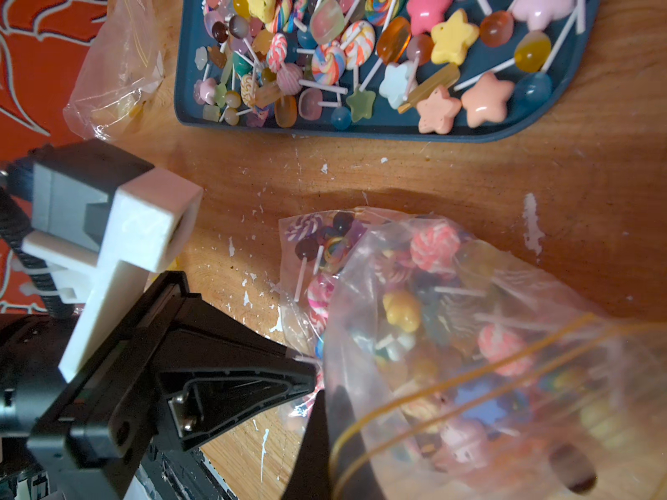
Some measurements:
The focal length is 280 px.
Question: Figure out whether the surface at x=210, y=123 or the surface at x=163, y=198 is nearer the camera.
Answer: surface at x=163, y=198

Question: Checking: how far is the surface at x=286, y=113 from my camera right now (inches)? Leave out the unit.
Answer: 8.8

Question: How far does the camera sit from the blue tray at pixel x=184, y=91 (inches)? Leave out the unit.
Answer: 13.1

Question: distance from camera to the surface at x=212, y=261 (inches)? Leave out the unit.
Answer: 12.4

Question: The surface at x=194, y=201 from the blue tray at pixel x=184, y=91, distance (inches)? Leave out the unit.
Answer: 11.3

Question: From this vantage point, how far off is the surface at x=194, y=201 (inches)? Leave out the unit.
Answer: 4.9

